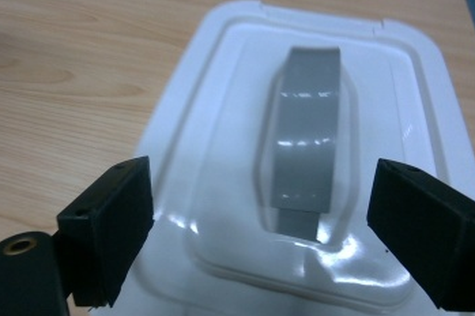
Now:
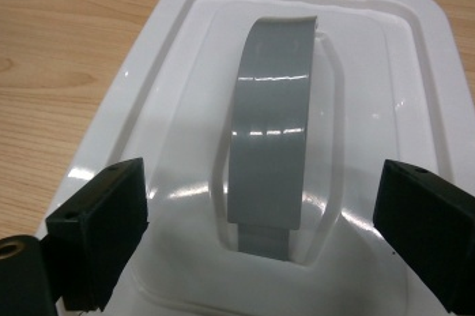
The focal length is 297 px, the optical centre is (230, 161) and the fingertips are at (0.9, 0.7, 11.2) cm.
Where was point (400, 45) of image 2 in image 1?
[403, 74]
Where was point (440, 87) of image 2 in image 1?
[437, 110]
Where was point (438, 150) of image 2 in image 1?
[437, 161]
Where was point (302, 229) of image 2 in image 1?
[329, 216]
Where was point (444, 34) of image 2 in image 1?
[439, 66]
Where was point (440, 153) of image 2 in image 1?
[438, 163]
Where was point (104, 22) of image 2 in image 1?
[148, 43]
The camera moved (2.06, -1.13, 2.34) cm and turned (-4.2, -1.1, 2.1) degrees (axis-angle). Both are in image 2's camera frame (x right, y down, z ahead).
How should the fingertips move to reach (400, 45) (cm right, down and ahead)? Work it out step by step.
In image 1: (403, 74)
Lens distortion: small
With the camera's turn undone = (403, 74) rotated by (4.2, 1.1, -2.1) degrees = (411, 42)
Shift in x = 411 - 400 = 11 px
Pixels from centre = 411 - 230 = 181 px
Depth = (focal length * move right - pixels from centre * move ahead) / shift = (297 * 2.06 - 181 * 2.34) / 11 = (611.82 - 423.54) / 11 = 188.28 / 11 = 17.1 cm
Right of the camera ≈ 9.9 cm
Down from the camera ≈ -6.8 cm
Offset = (right, down, depth) - fingertips = (9.9, -6.8, 17.1) - (0.9, 0.7, 11.2) = (9.0, -7.5, 5.9) cm
Would the fingertips close on that exact spot? no
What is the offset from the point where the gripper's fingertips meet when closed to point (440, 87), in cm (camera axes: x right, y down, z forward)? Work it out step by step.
In image 1: (437, 110)
Lens distortion: small
With the camera's turn undone = (437, 110) rotated by (4.2, 1.1, -2.1) degrees = (447, 78)
Shift in y = 78 - 87 = -9 px, too small to triangulate
Depth by eye ≈ 15.6 cm
Right of the camera = (x - centre x) * depth / focal length = (440 - 230) * 15.6 / 297 = 11.0 cm
Down from the camera = (y - centre y) * depth / focal length = (87 - 161) * 15.6 / 297 = -3.9 cm
Offset = (right, down, depth) - fingertips = (11.0, -3.9, 15.6) - (0.9, 0.7, 11.2) = (10.1, -4.6, 4.4) cm
Would the fingertips close on that exact spot? no
